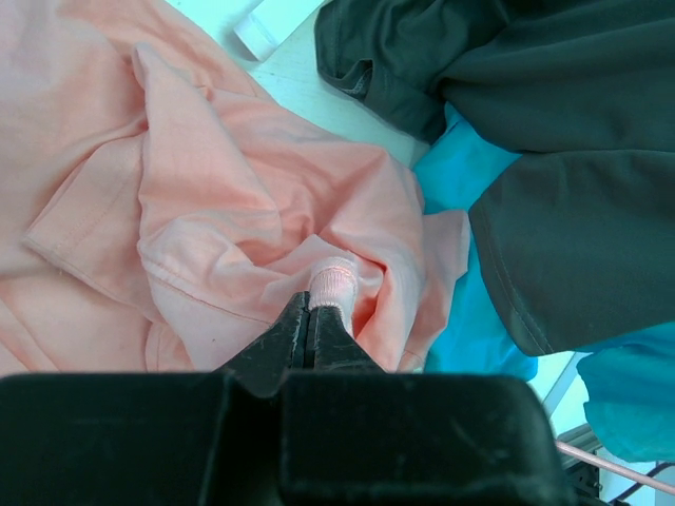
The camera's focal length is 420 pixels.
Under 5 in from the camera, the t-shirt at pixel [243, 200]?
A) No
B) Yes
A)
Estimate depth: the spot at [562, 177].
A) 10.3 in
B) 20.1 in
C) 39.5 in
D) 77.3 in
A)
how about the spot at [417, 308], is it farther than 9.5 in from the camera
A) Yes
B) No
A)
How far from the camera would you say the spot at [249, 308] is?
A) 6.6 in
B) 3.2 in
A)
How far is the spot at [656, 350] from me, looking through this camera?
A) 6.4 in
B) 13.2 in
B)
Estimate the depth separation of the spot at [435, 281] relative to the spot at [94, 266].
A) 3.9 in
B) 0.9 in
C) 1.9 in
A)
Tell me the distance from the viewpoint to the spot at [608, 299].
A) 4.5 in
B) 2.4 in
C) 8.7 in
C)
Estimate how far the spot at [417, 308] lies from the t-shirt at pixel [243, 200] in the physical scene.
A) 1.2 in
B) 2.1 in
C) 6.7 in
D) 3.8 in
C)
